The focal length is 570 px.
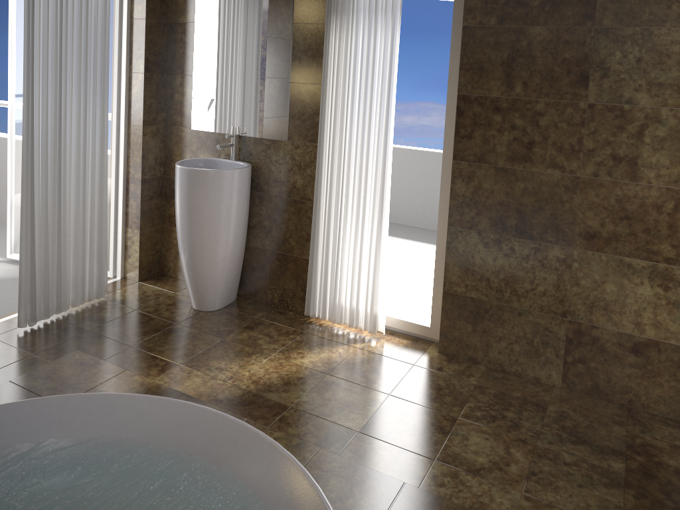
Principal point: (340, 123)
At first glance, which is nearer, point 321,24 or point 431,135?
point 321,24

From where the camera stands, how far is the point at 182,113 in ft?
12.9

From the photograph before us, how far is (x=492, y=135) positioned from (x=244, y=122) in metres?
1.58

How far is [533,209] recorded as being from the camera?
2.88 m

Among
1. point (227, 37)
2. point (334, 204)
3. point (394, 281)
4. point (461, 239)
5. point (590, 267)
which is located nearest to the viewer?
point (590, 267)

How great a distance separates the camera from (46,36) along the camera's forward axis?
122 inches

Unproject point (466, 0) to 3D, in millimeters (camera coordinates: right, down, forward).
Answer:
(658, -635, 2986)

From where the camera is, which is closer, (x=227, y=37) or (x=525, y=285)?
(x=525, y=285)

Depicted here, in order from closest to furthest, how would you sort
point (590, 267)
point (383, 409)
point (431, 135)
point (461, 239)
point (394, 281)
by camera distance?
point (383, 409)
point (590, 267)
point (461, 239)
point (394, 281)
point (431, 135)

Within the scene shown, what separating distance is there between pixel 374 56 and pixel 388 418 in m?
1.81

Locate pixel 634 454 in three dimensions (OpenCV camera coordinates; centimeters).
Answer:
(122, 137, 237)

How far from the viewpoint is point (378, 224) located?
10.6 ft

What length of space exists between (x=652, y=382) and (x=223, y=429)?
1.97 m

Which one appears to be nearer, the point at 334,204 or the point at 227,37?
the point at 334,204

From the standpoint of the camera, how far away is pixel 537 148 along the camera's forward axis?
113 inches

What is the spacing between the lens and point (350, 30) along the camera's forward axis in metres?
3.29

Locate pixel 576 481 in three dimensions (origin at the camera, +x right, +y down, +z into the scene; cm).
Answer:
(90, 137, 219)

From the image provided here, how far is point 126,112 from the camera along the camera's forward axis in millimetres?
3884

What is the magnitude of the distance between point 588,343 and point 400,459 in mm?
1139

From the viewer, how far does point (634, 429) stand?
2.54 metres

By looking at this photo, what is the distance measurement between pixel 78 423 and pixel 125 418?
0.55 feet

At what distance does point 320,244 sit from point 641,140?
1829 mm

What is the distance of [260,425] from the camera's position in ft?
7.29
